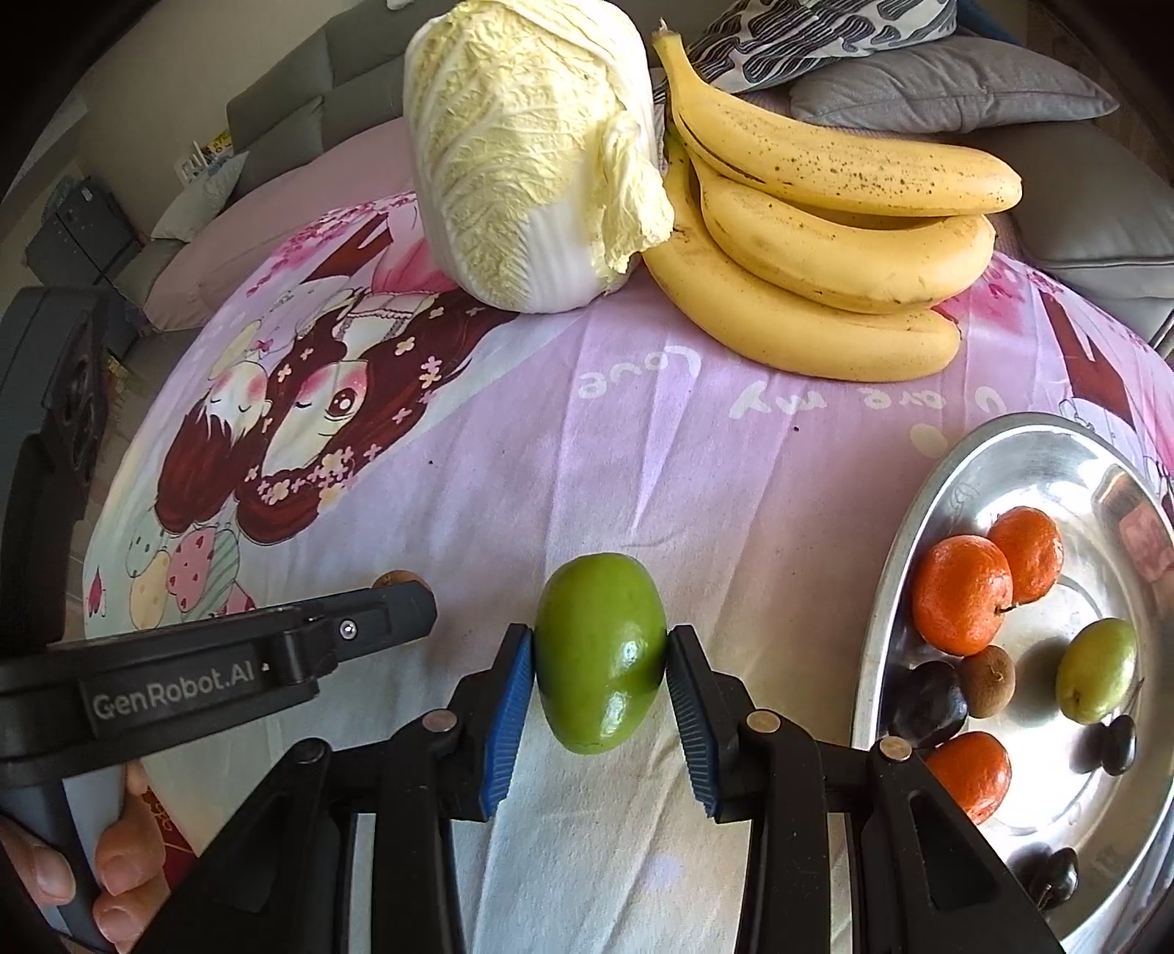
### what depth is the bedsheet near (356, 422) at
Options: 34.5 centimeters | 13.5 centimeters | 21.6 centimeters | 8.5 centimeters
21.6 centimeters

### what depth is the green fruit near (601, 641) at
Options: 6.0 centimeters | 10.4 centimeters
10.4 centimeters

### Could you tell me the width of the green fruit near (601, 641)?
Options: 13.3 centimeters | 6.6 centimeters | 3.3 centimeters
3.3 centimeters

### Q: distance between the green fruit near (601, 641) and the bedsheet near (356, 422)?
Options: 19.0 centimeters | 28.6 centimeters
19.0 centimeters

